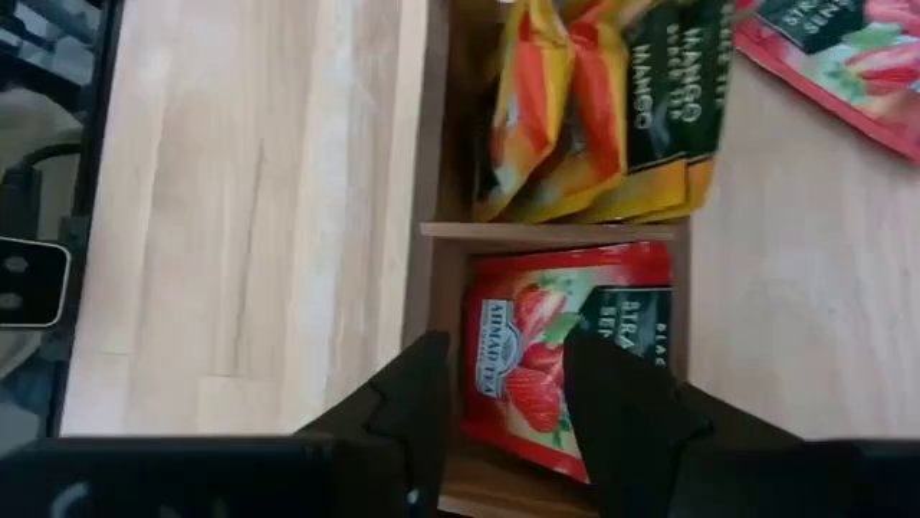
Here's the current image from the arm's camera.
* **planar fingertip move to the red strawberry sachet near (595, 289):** Right 0.025m / up 0.004m.
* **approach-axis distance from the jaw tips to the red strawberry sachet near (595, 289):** 0.018m.
